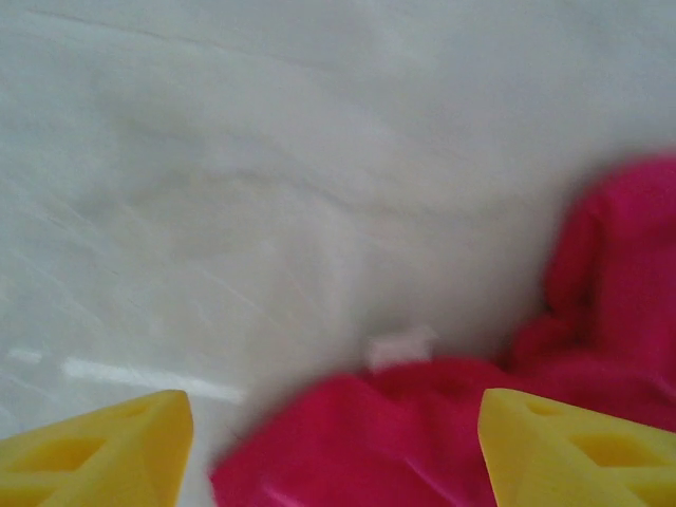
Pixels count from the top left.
(1) Guess how far the point at x=170, y=250 is from the lens. A rough figure will do. Use a full sentence.
Solution: The distance from the camera to the point at x=170, y=250 is 16 centimeters.
(2) Estimate the camera's range to the point at x=255, y=313. A rough figure will do. Use a full sentence.
Solution: From the viewpoint of this photo, the point at x=255, y=313 is 18 centimeters away.
(3) Depth estimate for the point at x=179, y=22, please. A rough figure will do. Use a full sentence.
Solution: From the lens, the point at x=179, y=22 is about 14 centimeters away.
(4) How far from the point at x=75, y=211 is the point at x=255, y=313? A rough figure will do. Use a full sentence.
Solution: Going straight from the point at x=255, y=313 to the point at x=75, y=211 covers 8 centimeters.
